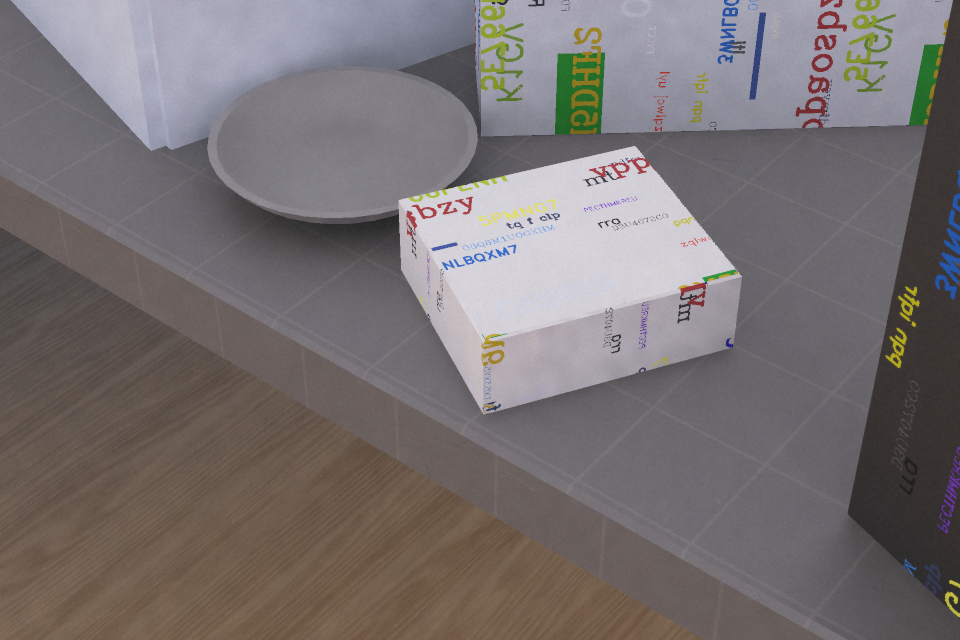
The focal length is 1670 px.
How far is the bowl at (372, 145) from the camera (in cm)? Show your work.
Real span ≈ 9.0 cm
Edge pixels: (208, 145), (476, 145)
Apparent span = 476 − 208 = 268 px
Depth = focal length × real span / apparent span = 1670 × 9.0 / 268 = 56.1 cm
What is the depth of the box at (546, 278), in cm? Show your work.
Real span ≈ 8.8 cm
Edge pixels: (425, 311), (708, 235)
Apparent span = √((708 − 425)² + (311 − 235)²) = 293 px
Depth = focal length × real span / apparent span = 1670 × 8.8 / 293 = 50.2 cm
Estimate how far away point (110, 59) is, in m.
0.583
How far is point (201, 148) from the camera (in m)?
0.584
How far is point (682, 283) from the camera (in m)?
0.481
